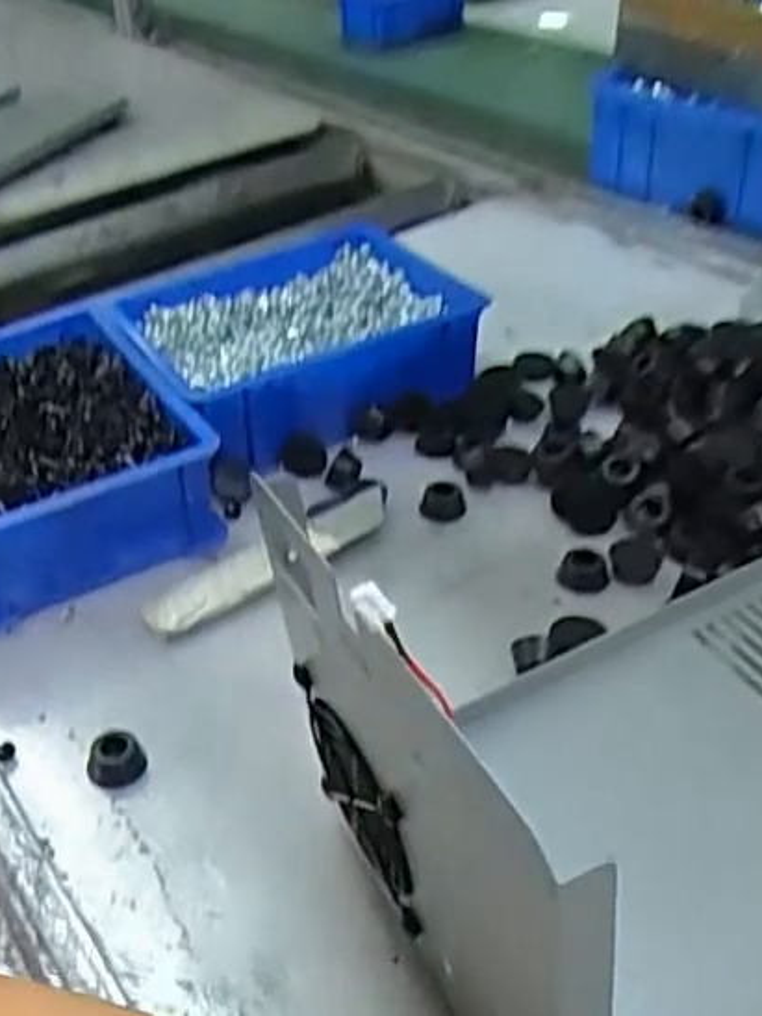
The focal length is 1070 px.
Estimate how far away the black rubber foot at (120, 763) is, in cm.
45.0
